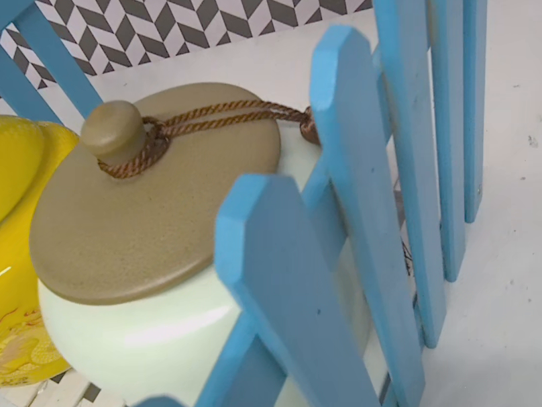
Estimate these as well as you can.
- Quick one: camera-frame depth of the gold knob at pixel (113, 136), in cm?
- Roughly 14.9 cm
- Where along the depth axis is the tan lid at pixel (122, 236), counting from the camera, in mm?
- Roughly 143 mm
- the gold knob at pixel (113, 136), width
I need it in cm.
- Roughly 2.1 cm
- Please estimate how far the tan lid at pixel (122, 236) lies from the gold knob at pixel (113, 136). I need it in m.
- Roughly 0.032 m
